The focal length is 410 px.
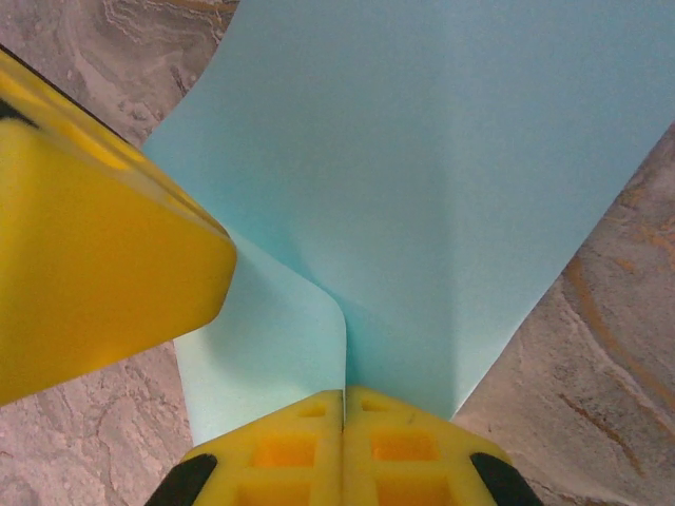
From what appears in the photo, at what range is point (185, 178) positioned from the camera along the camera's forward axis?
11.5cm

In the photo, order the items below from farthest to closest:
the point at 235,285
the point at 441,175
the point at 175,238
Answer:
the point at 235,285, the point at 441,175, the point at 175,238

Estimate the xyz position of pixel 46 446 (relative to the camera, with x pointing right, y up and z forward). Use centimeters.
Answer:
(-10.2, -6.8, 14.3)

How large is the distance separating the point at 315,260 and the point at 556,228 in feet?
0.17

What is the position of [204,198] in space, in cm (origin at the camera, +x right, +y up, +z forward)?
(-3.7, 1.5, 11.2)

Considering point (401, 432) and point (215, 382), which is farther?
point (215, 382)

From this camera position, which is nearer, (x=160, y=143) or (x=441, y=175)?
(x=441, y=175)

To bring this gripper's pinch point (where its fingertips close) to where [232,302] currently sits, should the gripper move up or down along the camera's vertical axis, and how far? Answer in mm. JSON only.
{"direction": "up", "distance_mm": 23}

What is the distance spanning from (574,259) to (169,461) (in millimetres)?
119

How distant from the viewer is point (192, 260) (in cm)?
6.4

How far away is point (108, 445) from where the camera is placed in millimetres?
130

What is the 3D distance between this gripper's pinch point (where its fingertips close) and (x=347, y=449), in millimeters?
29

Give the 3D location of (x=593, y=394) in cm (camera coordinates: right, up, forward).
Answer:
(4.8, -2.6, 7.6)

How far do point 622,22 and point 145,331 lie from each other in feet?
0.32

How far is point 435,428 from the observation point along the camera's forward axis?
0.233 feet

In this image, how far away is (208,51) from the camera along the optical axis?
11.1 cm

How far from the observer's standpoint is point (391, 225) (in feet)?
0.30

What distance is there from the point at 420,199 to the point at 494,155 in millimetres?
17

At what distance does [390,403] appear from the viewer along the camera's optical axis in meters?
0.08

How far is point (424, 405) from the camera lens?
0.290 ft

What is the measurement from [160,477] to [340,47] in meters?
0.13

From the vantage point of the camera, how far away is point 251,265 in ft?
0.35

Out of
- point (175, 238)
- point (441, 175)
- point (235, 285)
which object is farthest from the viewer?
point (235, 285)

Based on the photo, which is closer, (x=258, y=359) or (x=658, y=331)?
(x=658, y=331)

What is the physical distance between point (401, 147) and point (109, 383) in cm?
11.5

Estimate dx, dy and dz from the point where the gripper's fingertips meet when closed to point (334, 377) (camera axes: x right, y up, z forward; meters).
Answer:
(-0.002, 0.006, 0.002)

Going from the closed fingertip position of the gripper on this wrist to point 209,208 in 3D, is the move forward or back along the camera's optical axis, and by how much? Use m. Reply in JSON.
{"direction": "forward", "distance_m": 0.018}
